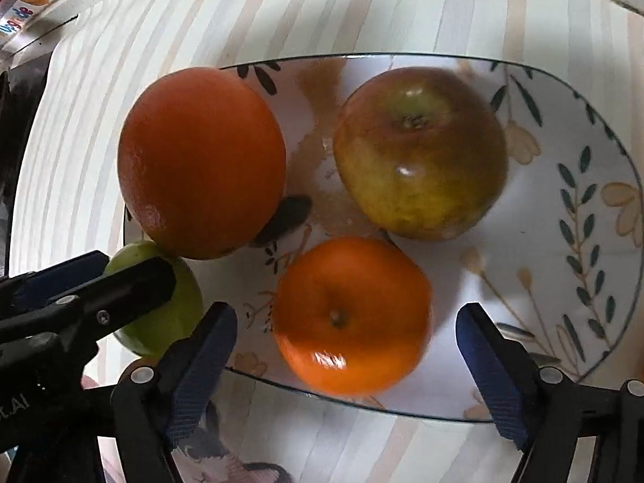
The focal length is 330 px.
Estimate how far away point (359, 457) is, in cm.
15.7
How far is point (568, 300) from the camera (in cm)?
12.6
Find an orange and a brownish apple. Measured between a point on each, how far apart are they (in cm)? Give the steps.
Orange: pixel (351, 305), depth ≈ 10.8 cm
Brownish apple: pixel (417, 142), depth ≈ 9.7 cm
Gap in the image plane ≈ 5.5 cm
Depth gap = 10.8 - 9.7 = 1.1 cm
Total distance = √(gap in the image plane² + depth gap²) = √(5.5² + 1.1²) = 5.6 cm
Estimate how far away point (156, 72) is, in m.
0.223
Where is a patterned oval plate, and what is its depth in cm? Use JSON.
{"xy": [552, 264], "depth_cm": 13.2}
